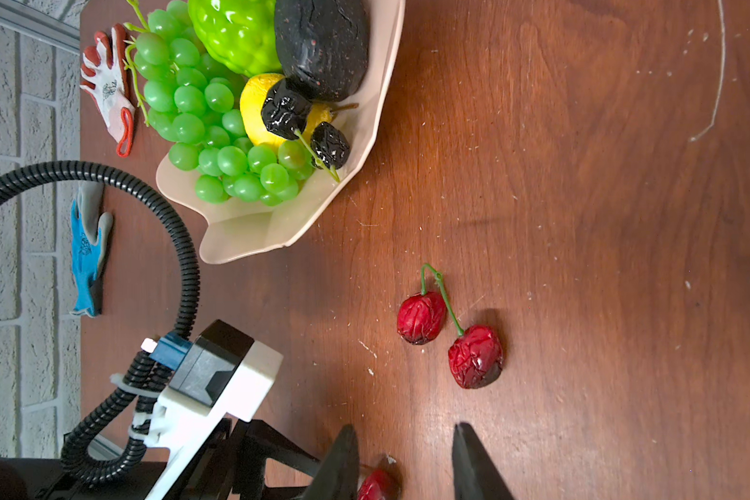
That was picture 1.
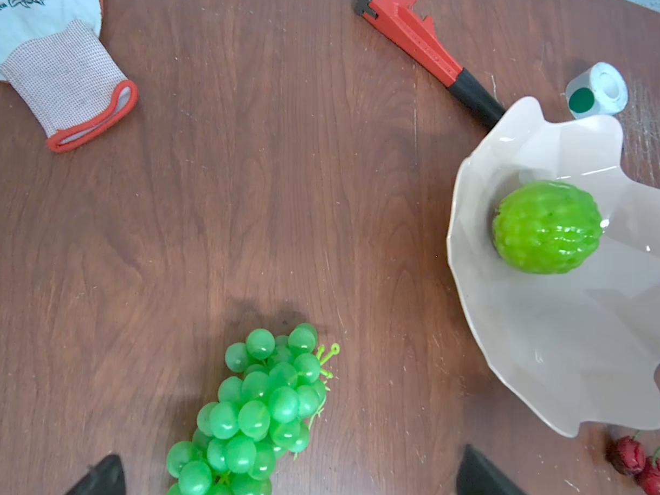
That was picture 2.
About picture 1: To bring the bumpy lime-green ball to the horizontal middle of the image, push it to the right.
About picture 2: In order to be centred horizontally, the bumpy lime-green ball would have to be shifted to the left.
